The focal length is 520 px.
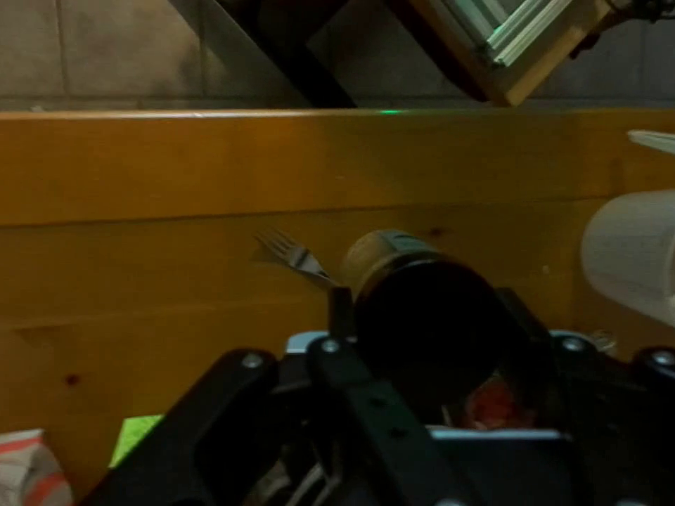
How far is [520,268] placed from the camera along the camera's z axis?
502mm

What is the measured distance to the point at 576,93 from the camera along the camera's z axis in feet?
4.847

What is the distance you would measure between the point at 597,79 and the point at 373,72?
0.676m

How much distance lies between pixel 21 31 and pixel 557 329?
124.6cm

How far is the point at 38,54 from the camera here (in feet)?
3.769

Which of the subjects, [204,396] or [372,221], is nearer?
[204,396]

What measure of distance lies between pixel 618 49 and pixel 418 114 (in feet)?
4.423

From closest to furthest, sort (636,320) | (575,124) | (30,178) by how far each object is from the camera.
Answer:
(30,178) → (575,124) → (636,320)

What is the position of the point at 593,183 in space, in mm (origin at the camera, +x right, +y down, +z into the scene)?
(249, -68, 509)

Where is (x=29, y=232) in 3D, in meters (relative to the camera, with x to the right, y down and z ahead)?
(-0.239, -0.016, 0.396)

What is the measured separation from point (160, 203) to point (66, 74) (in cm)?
95.9

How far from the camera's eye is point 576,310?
523 millimetres

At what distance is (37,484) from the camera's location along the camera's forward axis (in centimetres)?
37.4

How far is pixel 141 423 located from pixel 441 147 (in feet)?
1.152

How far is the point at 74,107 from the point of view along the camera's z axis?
1174 millimetres

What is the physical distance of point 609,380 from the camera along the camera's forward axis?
4.21 inches

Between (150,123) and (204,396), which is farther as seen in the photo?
(150,123)

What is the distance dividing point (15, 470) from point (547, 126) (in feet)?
1.726

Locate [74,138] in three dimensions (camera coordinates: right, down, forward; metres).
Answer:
(-0.203, -0.088, 0.395)

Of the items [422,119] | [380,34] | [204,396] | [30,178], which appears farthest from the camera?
[380,34]

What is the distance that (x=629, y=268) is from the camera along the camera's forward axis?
0.448m

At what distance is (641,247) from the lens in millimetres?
433
